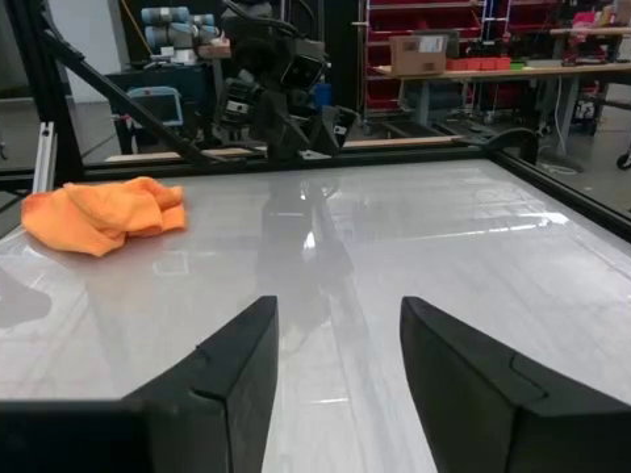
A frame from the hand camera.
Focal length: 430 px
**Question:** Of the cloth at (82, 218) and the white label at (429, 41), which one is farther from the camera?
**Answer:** The farther one is the white label.

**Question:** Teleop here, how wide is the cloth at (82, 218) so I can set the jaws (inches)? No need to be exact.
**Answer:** 3 inches

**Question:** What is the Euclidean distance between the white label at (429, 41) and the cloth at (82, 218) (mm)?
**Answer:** Around 3071 millimetres.

